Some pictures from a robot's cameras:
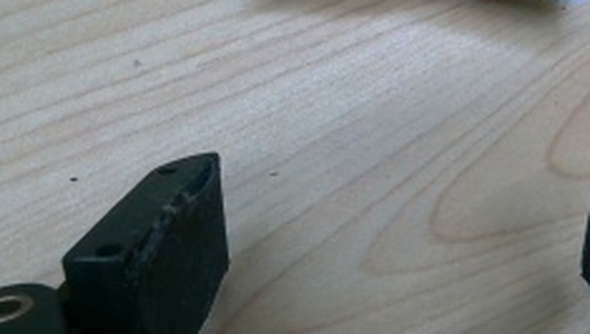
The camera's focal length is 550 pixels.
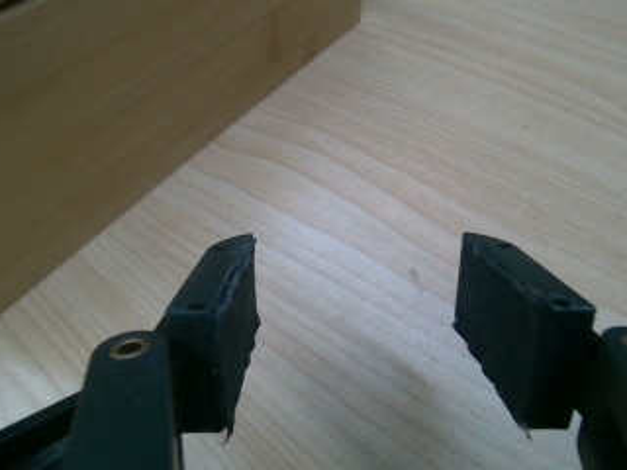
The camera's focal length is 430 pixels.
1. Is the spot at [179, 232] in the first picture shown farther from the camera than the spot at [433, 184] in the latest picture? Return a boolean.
false
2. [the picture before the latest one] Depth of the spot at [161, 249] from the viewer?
7.0 centimeters
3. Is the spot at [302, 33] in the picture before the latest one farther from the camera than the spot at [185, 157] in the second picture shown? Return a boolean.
false
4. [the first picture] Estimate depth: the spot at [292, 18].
12.9 centimeters
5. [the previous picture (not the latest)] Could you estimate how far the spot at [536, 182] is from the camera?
11.0 centimeters
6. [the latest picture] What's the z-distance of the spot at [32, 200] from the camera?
13.0 centimeters
